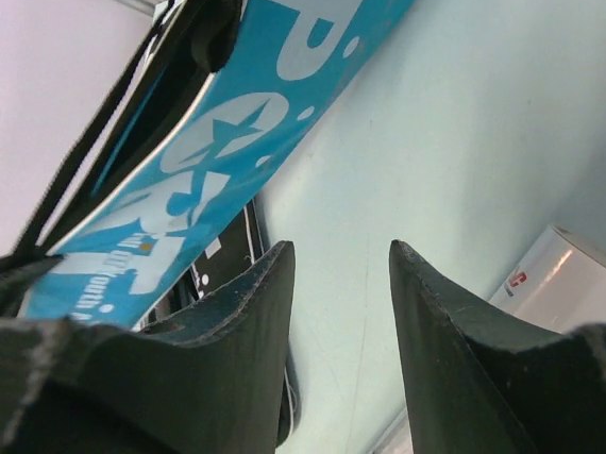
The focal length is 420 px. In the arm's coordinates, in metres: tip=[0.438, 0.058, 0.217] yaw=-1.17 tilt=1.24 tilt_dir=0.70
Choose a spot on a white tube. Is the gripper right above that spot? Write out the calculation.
White tube: pixel (564, 273)
Where the gripper would land: (505, 271)
Offset right in the image ≈ 0.038 m
Offset up in the image ≈ -0.004 m
Image right, in the arm's axes = (cos(yaw), sin(yaw)) = (cos(-1.17), sin(-1.17)) = (0.390, -0.921)
Image up, in the arm's axes = (-sin(yaw), cos(yaw)) = (0.921, 0.390)
Move = offset right · image right + offset up · image up = 0.038 · (0.390, -0.921) + (-0.004) · (0.921, 0.390) = (0.011, -0.037) m
Target = tip + move = (0.438, 0.058) + (0.011, -0.037) = (0.449, 0.021) m
Length of the move = √(0.011² + (-0.037)²) = 0.039 m
Lined up (within 0.02 m)? 0.039 ≥ 0.02, so no
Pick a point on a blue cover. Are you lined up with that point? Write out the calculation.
Blue cover: pixel (276, 81)
Where the gripper would land: (505, 271)
Offset right in the image ≈ -0.116 m
Offset up in the image ≈ 0.136 m
Image right, in the arm's axes = (cos(yaw), sin(yaw)) = (cos(-1.17), sin(-1.17)) = (0.390, -0.921)
Image up, in the arm's axes = (-sin(yaw), cos(yaw)) = (0.921, 0.390)
Move = offset right · image right + offset up · image up = -0.116 · (0.390, -0.921) + 0.136 · (0.921, 0.390) = (0.080, 0.160) m
Target = tip + move = (0.438, 0.058) + (0.080, 0.160) = (0.518, 0.218) m
Length of the move = √(0.080² + 0.160²) = 0.179 m
Lined up (within 0.02 m)? 0.179 ≥ 0.02, so no
